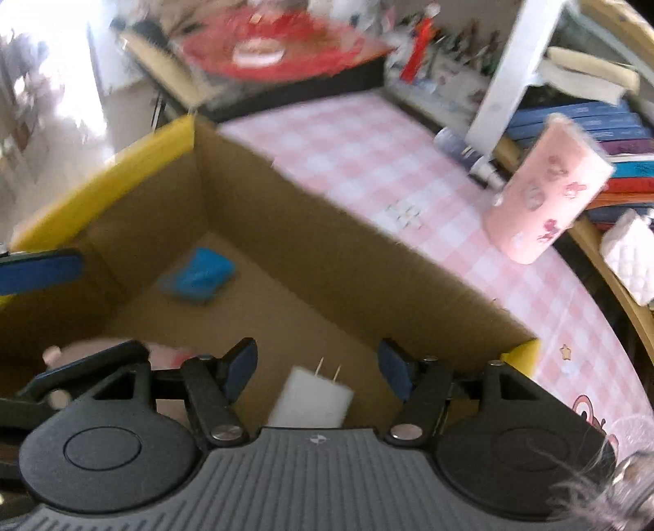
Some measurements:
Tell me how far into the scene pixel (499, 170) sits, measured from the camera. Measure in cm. Approximately 36.1 cm.
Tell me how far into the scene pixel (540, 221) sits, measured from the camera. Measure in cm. Approximately 24.4 cm.
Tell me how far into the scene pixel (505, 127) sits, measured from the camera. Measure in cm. Approximately 32.6 cm.
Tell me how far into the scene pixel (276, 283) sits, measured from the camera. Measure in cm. Approximately 24.3 cm.
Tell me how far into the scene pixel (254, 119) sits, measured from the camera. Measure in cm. Approximately 37.0 cm.
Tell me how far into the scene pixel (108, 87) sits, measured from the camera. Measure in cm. Approximately 162.2 cm.
